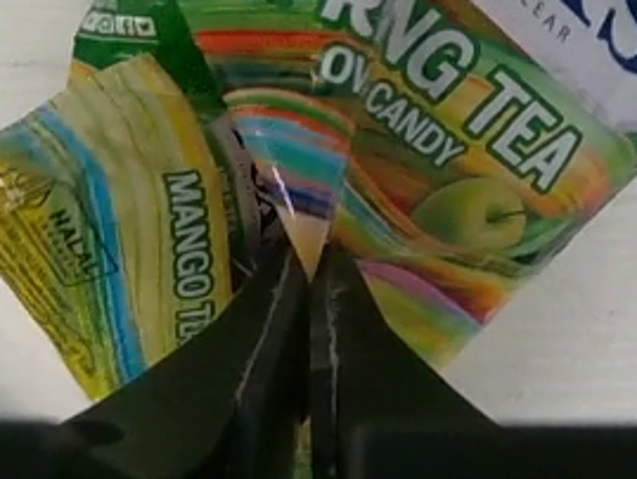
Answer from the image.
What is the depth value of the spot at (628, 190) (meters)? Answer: Approximately 0.194 meters
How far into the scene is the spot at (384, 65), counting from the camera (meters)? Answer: Approximately 0.139 meters
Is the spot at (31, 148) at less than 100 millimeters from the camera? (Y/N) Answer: N
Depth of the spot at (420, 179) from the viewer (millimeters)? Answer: Approximately 147 millimeters
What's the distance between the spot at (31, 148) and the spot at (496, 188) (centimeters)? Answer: Approximately 7.2 centimeters
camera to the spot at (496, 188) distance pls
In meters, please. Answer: Approximately 0.149 meters
